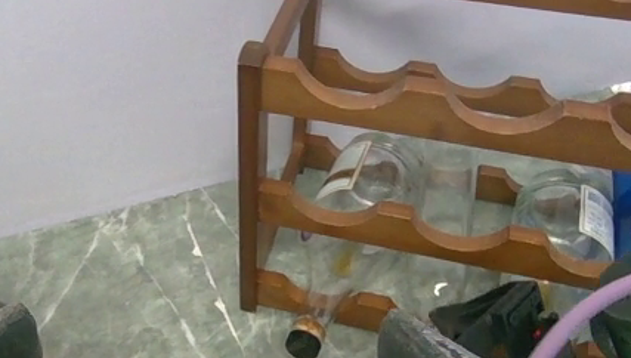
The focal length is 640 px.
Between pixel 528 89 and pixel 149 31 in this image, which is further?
pixel 528 89

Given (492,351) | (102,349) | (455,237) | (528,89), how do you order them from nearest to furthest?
(492,351)
(455,237)
(102,349)
(528,89)

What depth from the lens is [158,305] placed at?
23.13 inches

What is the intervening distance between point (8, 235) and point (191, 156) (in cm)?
21.4

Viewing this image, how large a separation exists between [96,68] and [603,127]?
418 millimetres

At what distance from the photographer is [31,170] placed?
2.006ft

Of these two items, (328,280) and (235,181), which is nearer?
(328,280)

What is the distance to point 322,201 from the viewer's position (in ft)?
2.00

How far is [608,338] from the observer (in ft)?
1.04

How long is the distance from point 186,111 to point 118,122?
2.76 inches

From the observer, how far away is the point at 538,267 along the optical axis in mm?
491

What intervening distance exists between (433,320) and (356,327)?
148mm

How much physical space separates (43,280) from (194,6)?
300 millimetres

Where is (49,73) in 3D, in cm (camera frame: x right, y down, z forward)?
(-24.2, -9.7, 56.5)

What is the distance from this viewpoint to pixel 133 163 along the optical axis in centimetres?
66.0

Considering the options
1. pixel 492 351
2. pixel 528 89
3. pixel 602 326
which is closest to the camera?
pixel 602 326

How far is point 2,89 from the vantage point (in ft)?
1.82

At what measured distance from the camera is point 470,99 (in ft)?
2.13

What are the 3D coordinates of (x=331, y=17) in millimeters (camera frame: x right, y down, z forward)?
(13, -160, 663)

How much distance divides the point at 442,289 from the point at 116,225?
13.30 inches

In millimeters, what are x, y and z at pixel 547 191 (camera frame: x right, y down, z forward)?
(220, 14, 648)

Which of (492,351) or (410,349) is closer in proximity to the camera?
(410,349)

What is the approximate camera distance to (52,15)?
1.767ft
